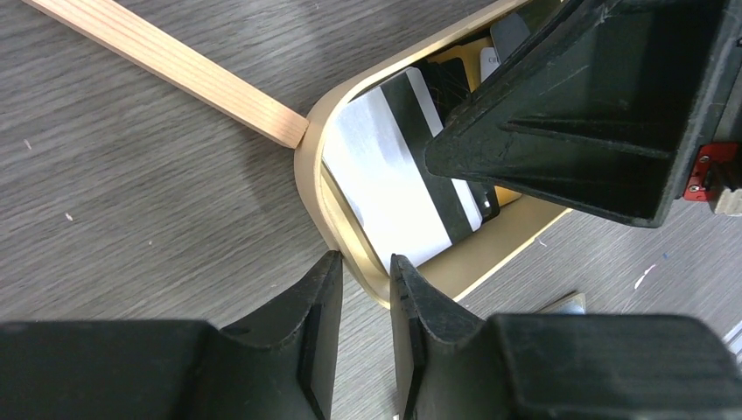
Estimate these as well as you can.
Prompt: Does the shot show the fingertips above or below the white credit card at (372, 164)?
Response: below

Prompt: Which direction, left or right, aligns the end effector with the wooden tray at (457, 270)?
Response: right

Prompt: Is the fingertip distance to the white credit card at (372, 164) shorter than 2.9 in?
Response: yes

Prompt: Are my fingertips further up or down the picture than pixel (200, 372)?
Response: up

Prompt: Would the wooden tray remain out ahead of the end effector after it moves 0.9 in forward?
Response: no

